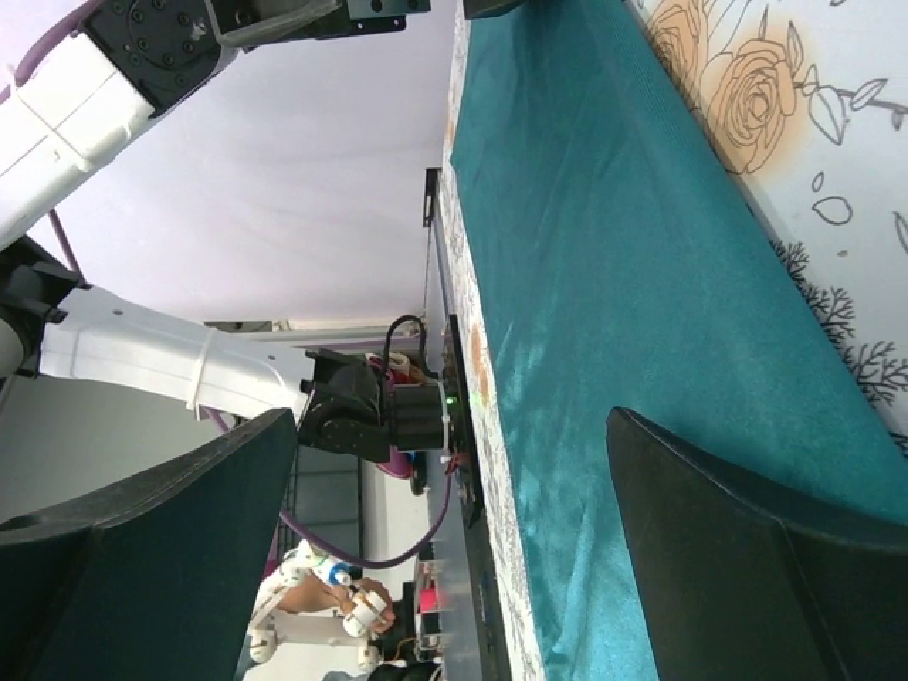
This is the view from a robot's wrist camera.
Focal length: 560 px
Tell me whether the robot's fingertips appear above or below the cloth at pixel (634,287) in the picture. below
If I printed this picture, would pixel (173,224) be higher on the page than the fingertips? yes
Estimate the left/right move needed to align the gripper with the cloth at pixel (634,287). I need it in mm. right: 55mm
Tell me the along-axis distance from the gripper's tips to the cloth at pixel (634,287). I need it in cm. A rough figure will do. 4cm
